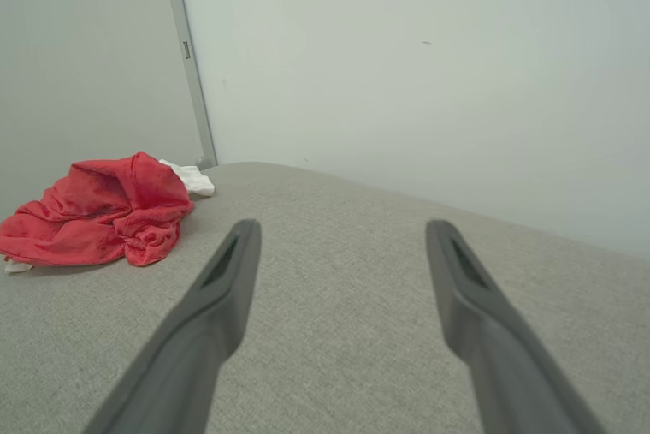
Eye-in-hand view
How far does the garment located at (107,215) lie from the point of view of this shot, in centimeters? 40.5cm.
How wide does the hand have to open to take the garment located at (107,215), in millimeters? 96mm.
